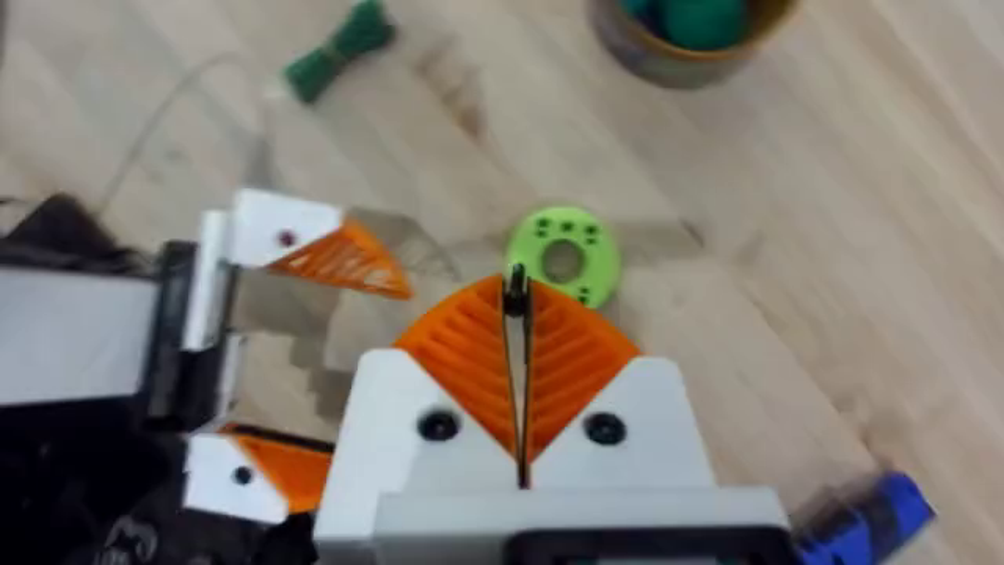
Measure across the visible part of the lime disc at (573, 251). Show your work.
Physical size ≈ 9.1 cm
Edges: (518, 224), (619, 275)
Size in pixels = √((619 - 518)² + (275 - 224)²) = 113 px
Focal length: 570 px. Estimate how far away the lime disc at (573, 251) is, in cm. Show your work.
Depth = focal length × physical size / size in pixels = 570 × 9.1 / 113 = 45.9 cm
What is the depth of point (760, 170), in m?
0.471
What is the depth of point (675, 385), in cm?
13.1
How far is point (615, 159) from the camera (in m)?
0.471
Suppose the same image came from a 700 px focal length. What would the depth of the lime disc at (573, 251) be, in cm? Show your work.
Depth = focal length × physical size / size in pixels = 700 × 9.1 / 113 = 56.4 cm
